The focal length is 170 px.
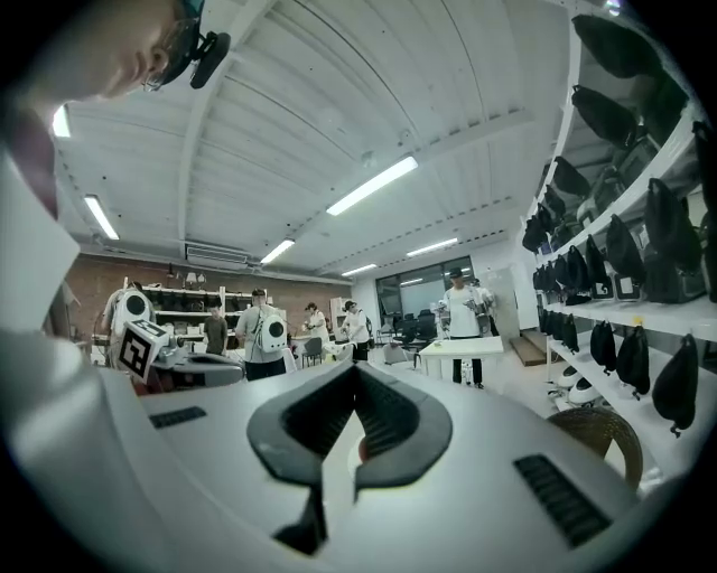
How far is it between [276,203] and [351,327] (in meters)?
2.70

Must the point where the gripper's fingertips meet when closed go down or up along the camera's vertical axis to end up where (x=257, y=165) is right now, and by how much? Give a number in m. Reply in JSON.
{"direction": "up", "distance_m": 1.370}

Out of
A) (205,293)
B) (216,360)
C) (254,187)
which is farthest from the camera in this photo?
(205,293)

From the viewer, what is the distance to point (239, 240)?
3010 mm

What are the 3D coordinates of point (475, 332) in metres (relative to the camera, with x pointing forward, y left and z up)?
(1.825, -1.484, -0.656)

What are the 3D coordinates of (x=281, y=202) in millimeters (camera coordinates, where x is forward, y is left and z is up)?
(2242, 1110, 1162)

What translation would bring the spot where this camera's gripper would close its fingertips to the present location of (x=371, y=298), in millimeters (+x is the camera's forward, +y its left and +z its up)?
(5300, -461, -509)

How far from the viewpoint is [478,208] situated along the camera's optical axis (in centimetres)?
277.1

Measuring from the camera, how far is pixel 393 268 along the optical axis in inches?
212.09

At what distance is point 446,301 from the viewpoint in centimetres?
213.6

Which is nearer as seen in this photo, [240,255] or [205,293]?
[205,293]

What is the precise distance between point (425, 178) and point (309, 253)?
123.53 inches

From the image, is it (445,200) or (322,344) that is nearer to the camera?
(445,200)

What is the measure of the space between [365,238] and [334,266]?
167.9 cm

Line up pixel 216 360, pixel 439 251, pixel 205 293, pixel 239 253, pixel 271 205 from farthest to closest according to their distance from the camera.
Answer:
1. pixel 439 251
2. pixel 239 253
3. pixel 205 293
4. pixel 271 205
5. pixel 216 360

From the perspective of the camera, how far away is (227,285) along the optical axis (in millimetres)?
3597

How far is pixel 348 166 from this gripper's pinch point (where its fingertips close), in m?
2.20

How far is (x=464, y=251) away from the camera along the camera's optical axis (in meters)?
4.41

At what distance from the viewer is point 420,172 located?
1945 mm

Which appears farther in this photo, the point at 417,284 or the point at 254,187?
the point at 417,284

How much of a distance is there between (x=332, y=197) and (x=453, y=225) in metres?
2.47

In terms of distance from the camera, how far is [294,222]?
2788 mm

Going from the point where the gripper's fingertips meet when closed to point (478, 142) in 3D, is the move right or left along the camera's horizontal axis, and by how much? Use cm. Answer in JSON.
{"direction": "right", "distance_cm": 123.8}

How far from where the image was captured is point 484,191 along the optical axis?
2271 mm

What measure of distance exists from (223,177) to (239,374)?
2.44 m

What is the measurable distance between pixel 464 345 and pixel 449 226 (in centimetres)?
252.9

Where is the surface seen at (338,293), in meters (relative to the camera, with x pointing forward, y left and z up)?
(5.913, 0.648, -0.456)
